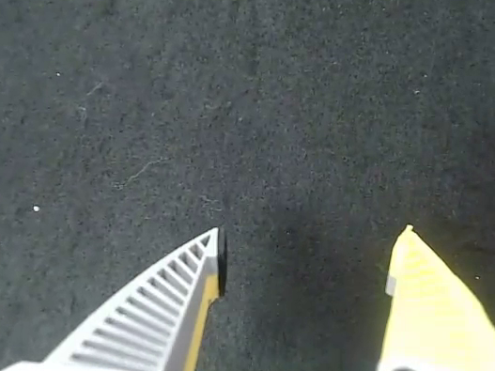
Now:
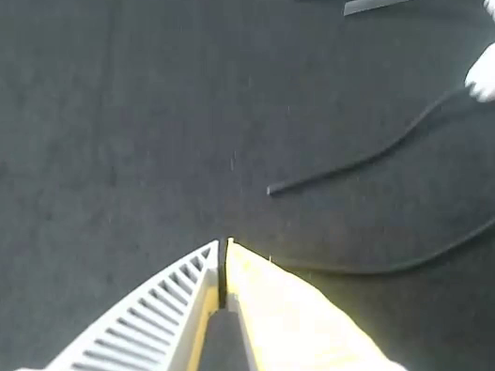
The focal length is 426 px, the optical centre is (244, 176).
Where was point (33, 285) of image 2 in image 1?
[134, 189]
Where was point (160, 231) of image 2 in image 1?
[297, 169]
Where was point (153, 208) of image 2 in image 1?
[295, 135]
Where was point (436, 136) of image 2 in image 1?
out of view
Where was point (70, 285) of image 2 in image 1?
[178, 202]
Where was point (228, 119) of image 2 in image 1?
[423, 37]
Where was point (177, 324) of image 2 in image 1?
on the gripper
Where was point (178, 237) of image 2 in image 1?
[320, 184]
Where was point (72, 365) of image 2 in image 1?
on the gripper
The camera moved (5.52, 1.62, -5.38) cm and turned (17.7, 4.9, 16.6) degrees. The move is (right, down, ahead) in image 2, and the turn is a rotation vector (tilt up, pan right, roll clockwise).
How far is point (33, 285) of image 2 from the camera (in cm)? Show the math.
In image 1: (134, 189)
Lens distortion: small
Without the rotation = (134, 189) rotated by (-17.7, -4.9, -16.6) degrees = (114, 368)
Shift in y = 368 − 285 = 83 px
Pixels from centre = 368 − 176 = 192 px
Depth = (focal length × move down − pixels from centre × move ahead) / shift = (426 × 1.62 − 192 × (-5.38)) / 83 = (690.12 − (-1032.96)) / 83 = 1723.08 / 83 = 20.8 cm
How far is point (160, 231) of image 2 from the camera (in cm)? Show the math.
In image 1: (297, 169)
Lens distortion: small
Without the rotation = (297, 169) rotated by (-17.7, -4.9, -16.6) degrees = (277, 292)
Shift in x = 277 − 160 = 117 px
Pixels from centre = 277 − 244 = 33 px
Depth = (focal length × move right − pixels from centre × move ahead) / shift = (426 × 5.52 − 33 × (-5.38)) / 117 = (2351.52 − (-177.54)) / 117 = 2529.06 / 117 = 21.6 cm
